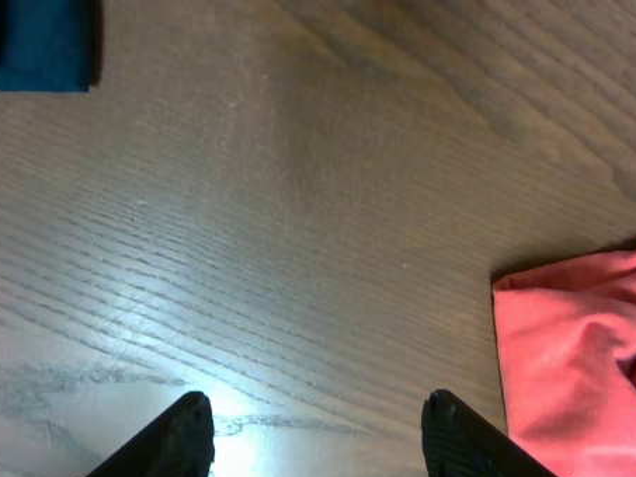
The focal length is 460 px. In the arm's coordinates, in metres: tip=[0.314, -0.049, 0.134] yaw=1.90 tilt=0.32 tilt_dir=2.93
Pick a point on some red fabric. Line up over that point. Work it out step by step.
Red fabric: at (632, 327)
Spot straight below the gripper: (269, 268)
Gap right in the image ≈ 0.197 m
Gap up in the image ≈ -0.033 m
Image right, in the arm's axes = (cos(yaw), sin(yaw)) = (cos(1.90), sin(1.90)) = (-0.323, 0.946)
Image up, in the arm's axes = (-sin(yaw), cos(yaw)) = (-0.946, -0.323)
Move = gap right × image right + gap up × image up = 0.197 × (-0.323, 0.946) + (-0.033) × (-0.946, -0.323) = (-0.032, 0.197) m
Target = tip + move = (0.314, -0.049) + (-0.032, 0.197) = (0.282, 0.148) m
Distance to move = √((-0.032)² + 0.197²) = 0.200 m
Already lined up (within 0.02 m)? 0.200 ≥ 0.02, so no
